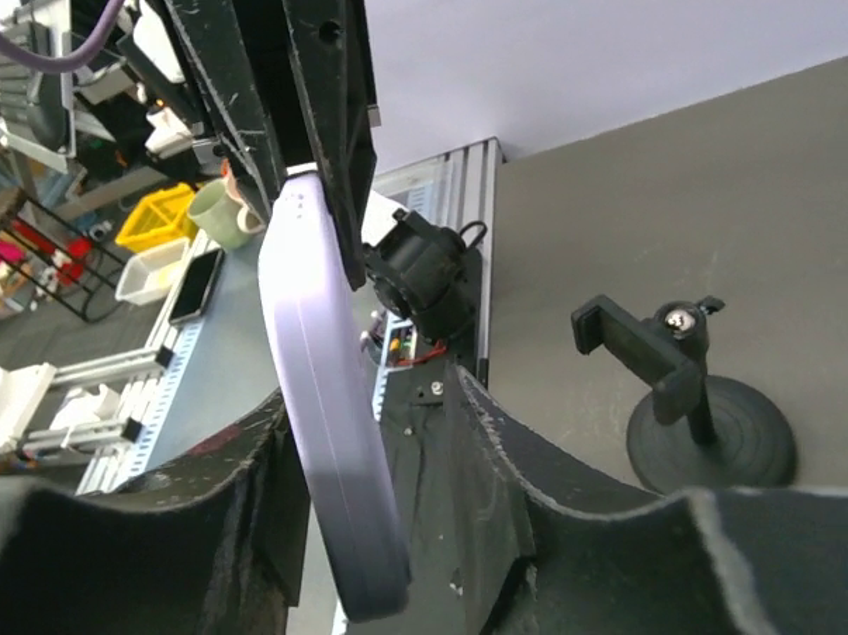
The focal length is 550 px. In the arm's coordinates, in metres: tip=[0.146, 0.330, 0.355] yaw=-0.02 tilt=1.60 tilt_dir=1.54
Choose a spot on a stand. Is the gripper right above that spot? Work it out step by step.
Stand: pixel (733, 439)
Going straight down, the gripper lands at: (608, 626)
Error right in the picture ≈ 0.119 m
Error up in the picture ≈ 0.107 m
Picture right, in the arm's axes = (cos(yaw), sin(yaw)) = (cos(-0.02), sin(-0.02)) = (1.000, -0.020)
Picture up, in the arm's axes = (-sin(yaw), cos(yaw)) = (0.020, 1.000)
Move = error right · picture right + error up · picture up = 0.119 · (1.000, -0.020) + 0.107 · (0.020, 1.000) = (0.121, 0.105) m
New position = tip + move = (0.146, 0.330) + (0.121, 0.105) = (0.267, 0.435) m
Distance to move = √(0.121² + 0.105²) = 0.160 m
Lined up (within 0.02 m)? 0.160 ≥ 0.02, so no
